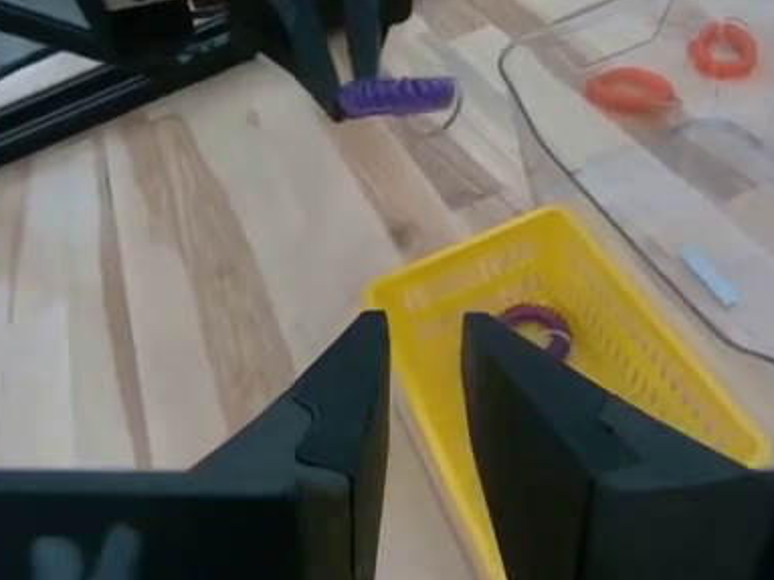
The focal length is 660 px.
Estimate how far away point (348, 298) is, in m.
0.402
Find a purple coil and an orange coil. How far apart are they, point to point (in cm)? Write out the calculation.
Purple coil: at (389, 95), depth ~ 20.2 cm
Orange coil: at (726, 35), depth ~ 48.0 cm
Offset in the image plane ~ 27.8 cm
Depth offset = 48.0 - 20.2 = 27.8 cm
Distance = sqrt(offset in the image plane**2 + depth offset**2) = sqrt(27.8**2 + 27.8**2) = 39.3 cm
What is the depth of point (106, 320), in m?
0.437
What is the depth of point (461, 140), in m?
0.474
